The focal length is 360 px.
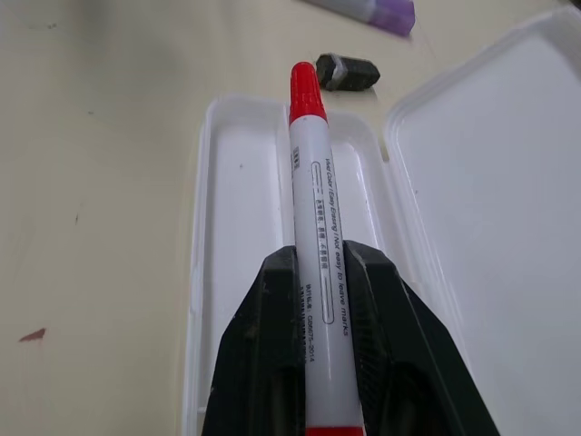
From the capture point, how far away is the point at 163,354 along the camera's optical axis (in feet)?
0.40

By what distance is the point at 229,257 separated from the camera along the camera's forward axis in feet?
0.48

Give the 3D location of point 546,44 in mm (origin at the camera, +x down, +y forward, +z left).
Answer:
(-71, 143, -106)

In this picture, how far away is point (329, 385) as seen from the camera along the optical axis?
7.2 cm

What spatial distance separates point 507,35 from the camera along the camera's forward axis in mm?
153

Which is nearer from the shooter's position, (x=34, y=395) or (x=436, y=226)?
(x=34, y=395)

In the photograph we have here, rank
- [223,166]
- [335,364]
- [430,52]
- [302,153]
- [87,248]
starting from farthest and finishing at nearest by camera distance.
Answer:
1. [430,52]
2. [223,166]
3. [87,248]
4. [302,153]
5. [335,364]

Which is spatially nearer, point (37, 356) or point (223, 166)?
point (37, 356)

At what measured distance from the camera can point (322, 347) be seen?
75mm

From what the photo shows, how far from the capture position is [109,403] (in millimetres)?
111

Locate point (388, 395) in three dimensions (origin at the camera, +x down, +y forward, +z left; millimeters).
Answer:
(30, 61, -18)

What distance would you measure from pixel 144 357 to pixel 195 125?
0.11 m

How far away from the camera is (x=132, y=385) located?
11.5 centimetres

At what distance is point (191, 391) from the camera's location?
0.12m

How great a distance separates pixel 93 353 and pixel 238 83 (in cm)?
15.2

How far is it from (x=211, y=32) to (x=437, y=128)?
0.14m

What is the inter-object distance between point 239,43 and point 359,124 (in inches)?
3.67

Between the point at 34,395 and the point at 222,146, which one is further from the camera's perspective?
the point at 222,146

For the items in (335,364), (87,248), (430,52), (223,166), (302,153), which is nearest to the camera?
(335,364)

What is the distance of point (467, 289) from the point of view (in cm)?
14.2

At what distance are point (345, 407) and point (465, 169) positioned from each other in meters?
0.12

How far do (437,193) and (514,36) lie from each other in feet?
0.24

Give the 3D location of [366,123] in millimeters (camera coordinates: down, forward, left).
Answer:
(-52, 193, -44)
